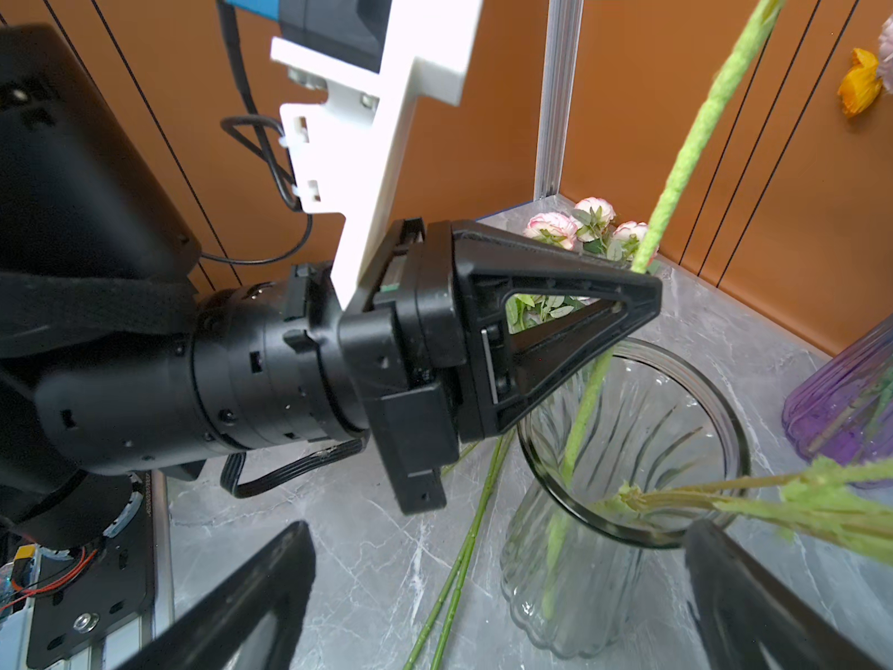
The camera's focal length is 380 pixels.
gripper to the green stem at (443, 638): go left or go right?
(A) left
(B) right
A
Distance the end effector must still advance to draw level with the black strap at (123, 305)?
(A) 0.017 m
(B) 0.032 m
B
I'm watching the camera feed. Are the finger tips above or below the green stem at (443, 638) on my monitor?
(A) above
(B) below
A
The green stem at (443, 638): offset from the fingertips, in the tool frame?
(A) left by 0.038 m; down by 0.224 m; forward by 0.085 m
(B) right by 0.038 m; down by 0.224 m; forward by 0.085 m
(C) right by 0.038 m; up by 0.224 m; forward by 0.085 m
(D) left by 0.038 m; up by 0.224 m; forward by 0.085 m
A
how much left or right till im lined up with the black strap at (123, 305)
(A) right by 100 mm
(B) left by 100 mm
B
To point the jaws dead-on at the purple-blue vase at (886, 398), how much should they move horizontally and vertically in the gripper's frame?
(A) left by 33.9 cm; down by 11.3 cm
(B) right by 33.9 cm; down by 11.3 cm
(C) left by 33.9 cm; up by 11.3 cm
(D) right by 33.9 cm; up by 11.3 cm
B
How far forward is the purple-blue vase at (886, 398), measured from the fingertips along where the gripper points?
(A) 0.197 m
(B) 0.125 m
A
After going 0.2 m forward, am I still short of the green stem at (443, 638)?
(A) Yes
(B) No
B
